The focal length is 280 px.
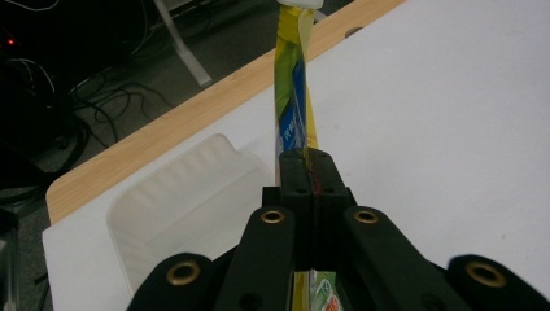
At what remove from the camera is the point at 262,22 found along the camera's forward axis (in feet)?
5.34

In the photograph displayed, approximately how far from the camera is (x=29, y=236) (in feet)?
3.79

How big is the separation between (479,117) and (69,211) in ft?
1.78

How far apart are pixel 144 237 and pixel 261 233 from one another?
0.798 feet

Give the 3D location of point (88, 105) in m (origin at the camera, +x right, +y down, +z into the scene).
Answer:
(-0.996, -0.269, 1.494)

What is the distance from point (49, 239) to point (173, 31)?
1343 millimetres

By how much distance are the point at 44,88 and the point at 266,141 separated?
1600 mm

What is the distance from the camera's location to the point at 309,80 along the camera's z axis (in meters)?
0.41

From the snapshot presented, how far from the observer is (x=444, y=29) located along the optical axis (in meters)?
0.42

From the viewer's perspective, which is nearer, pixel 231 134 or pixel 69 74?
pixel 231 134

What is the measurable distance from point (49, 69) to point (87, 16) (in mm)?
362

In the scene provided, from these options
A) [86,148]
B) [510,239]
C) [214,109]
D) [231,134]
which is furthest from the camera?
[86,148]

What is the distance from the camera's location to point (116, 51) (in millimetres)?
1580

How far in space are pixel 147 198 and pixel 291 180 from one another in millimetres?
219

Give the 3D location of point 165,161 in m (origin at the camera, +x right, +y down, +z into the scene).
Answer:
(-0.150, 0.008, 0.384)

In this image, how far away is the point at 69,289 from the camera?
0.997 feet

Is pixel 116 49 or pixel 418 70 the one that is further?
pixel 116 49

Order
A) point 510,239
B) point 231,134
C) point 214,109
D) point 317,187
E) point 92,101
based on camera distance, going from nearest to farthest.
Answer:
point 317,187 < point 510,239 < point 231,134 < point 214,109 < point 92,101

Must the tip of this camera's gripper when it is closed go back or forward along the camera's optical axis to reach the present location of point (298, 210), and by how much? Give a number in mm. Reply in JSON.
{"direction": "back", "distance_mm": 32}

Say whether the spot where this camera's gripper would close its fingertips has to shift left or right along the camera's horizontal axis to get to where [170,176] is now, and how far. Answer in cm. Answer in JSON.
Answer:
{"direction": "left", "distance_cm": 10.9}

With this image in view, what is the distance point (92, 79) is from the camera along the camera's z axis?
5.273 feet

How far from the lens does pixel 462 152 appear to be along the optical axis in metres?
0.31

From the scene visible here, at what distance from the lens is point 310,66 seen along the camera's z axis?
16.86 inches

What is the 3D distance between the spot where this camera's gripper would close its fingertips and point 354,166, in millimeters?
228

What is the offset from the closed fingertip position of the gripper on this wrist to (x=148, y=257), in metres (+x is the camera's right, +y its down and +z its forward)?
(-0.124, 0.084, 0.139)

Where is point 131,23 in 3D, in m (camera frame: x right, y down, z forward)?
(-0.790, -0.726, 1.538)

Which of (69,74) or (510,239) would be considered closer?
(510,239)
